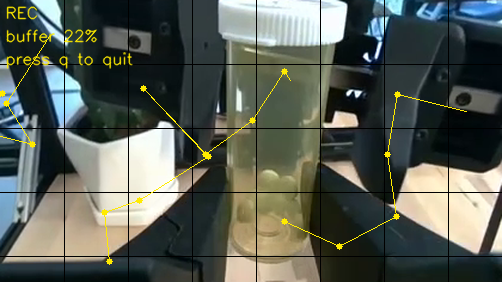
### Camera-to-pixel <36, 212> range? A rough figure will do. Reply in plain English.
Looks like 54 centimetres.

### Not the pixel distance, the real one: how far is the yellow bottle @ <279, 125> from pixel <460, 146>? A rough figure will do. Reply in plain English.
The distance is about 11 centimetres.

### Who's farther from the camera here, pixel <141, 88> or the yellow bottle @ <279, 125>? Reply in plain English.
Pixel <141, 88>, it's more distant.

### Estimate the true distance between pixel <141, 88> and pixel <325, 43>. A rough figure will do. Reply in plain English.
approx 11 centimetres

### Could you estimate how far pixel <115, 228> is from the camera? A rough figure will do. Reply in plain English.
Around 51 centimetres.

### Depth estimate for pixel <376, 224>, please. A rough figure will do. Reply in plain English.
I'd say 7 centimetres.

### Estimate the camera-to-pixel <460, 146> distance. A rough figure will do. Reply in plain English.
Looks like 17 centimetres.

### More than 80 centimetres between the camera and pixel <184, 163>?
no

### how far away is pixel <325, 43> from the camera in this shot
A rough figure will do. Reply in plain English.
Depth: 8 centimetres.

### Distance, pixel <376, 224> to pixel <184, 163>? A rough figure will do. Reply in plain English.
I'd say 57 centimetres.

